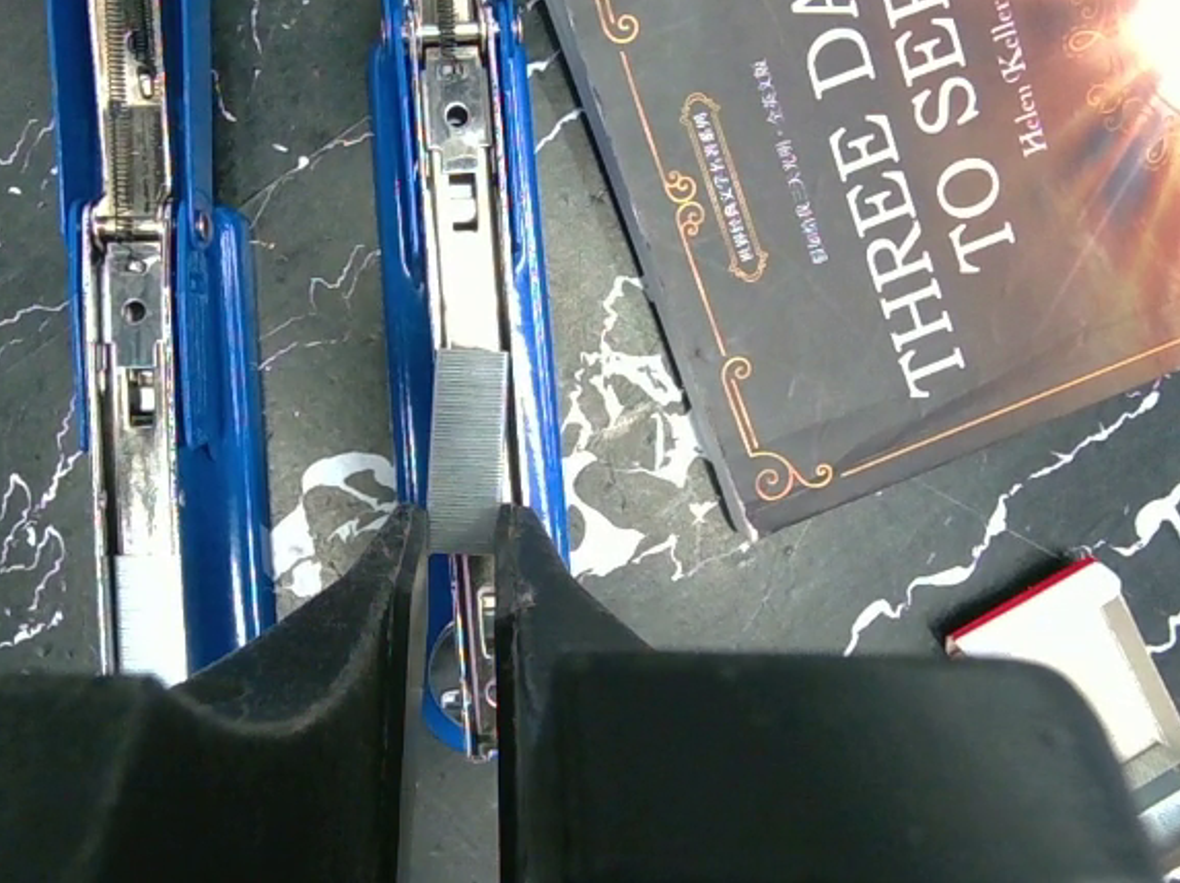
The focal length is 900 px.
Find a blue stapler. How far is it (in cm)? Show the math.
Location: (165, 338)
Edges: (71, 303), (251, 286)
Span in pixels = √((251 - 71)² + (303 - 286)²) = 181 px
True span ≈ 3.5 cm
Depth = focal length · true span / span in pixels = 900 · 3.5 / 181 = 17.4 cm
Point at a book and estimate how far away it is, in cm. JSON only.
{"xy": [985, 136], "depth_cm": 18.4}
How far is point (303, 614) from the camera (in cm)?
9.6
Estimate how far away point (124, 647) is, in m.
0.165
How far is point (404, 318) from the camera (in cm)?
17.2
